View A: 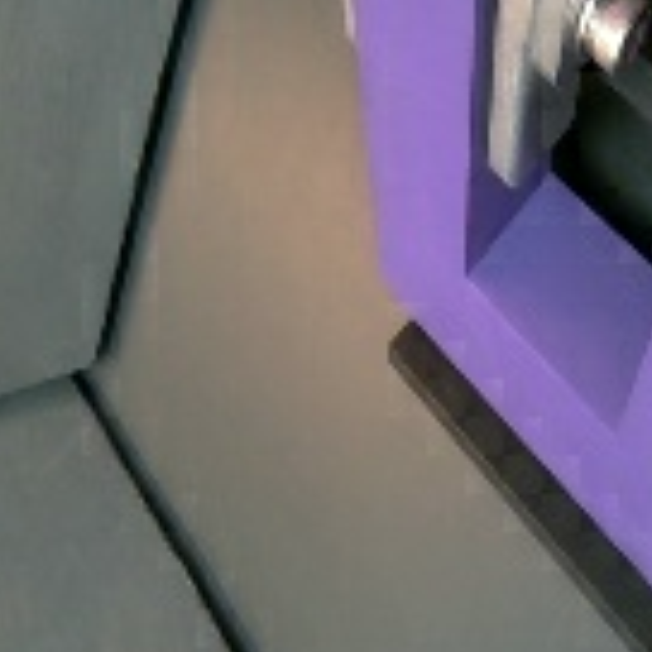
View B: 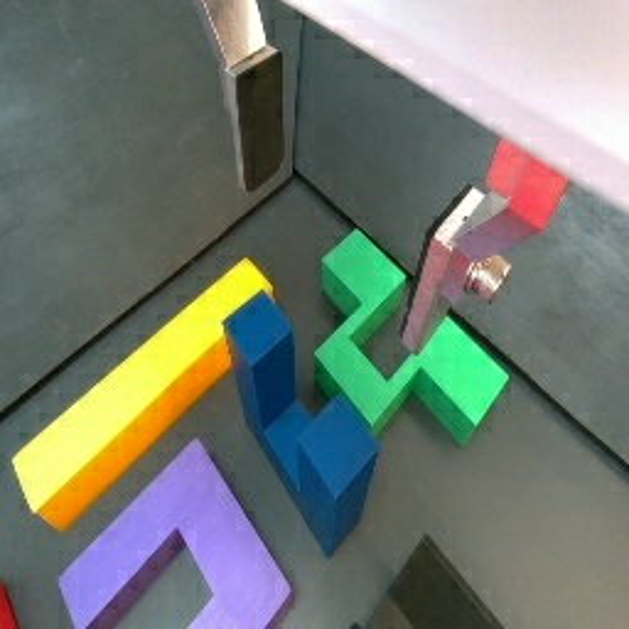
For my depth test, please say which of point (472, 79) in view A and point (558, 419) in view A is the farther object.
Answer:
point (558, 419) in view A
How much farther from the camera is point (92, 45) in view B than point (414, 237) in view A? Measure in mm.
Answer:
149 millimetres
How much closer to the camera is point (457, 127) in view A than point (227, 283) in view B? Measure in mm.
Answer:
188 millimetres
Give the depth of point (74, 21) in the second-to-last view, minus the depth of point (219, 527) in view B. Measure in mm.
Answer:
54 millimetres
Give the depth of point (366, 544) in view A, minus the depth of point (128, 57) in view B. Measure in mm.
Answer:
-70 millimetres
